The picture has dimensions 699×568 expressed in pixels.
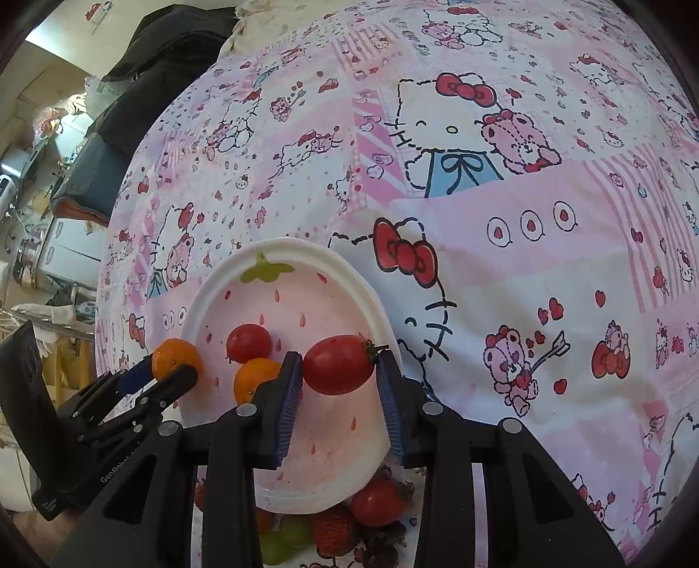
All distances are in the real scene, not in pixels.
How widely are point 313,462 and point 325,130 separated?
0.274 meters

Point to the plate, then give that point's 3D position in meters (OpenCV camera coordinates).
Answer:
(371, 302), at (0.018, 0.006, 0.147)

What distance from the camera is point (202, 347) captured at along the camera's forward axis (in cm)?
21.8

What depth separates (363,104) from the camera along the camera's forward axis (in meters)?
0.204

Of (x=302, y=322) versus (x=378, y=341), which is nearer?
(x=378, y=341)

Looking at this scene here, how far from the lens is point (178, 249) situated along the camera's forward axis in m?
0.257

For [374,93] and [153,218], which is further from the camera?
[153,218]

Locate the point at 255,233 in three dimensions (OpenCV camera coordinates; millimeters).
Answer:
(-70, -47, 214)

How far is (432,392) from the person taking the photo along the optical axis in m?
0.137

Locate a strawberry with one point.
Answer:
(334, 531)

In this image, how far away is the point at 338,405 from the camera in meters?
0.164

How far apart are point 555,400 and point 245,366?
0.190m

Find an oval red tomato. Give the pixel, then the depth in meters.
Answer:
(339, 365), 0.115 meters

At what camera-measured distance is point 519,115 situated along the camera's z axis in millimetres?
128

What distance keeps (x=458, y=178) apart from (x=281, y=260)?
0.134 metres

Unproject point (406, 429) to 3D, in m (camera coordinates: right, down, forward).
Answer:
(0.020, 0.040, 0.069)

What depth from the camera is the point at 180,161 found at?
32.6 centimetres

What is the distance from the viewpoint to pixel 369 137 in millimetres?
183

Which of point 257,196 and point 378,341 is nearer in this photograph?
point 378,341

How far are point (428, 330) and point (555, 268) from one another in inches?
3.14
